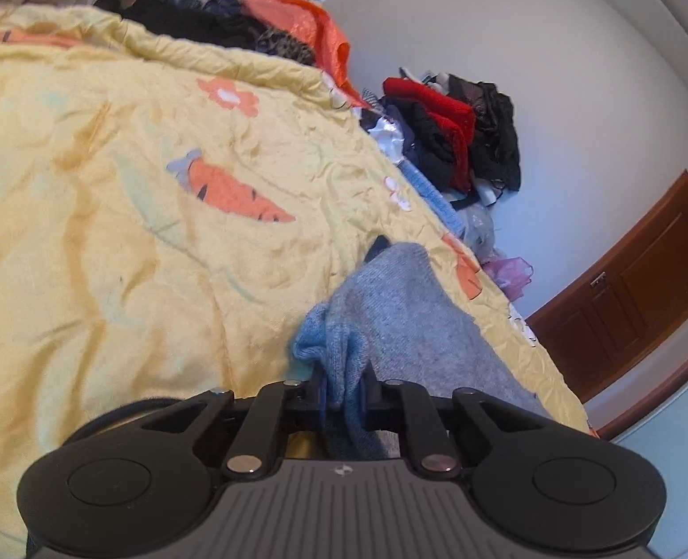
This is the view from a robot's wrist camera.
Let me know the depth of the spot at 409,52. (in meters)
2.06 meters.
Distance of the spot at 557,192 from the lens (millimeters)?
1889 millimeters.
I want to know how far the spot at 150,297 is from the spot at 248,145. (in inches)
8 inches.
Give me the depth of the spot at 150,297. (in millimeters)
121 millimeters.
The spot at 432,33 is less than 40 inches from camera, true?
No.
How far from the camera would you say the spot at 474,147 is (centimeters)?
159 centimeters.
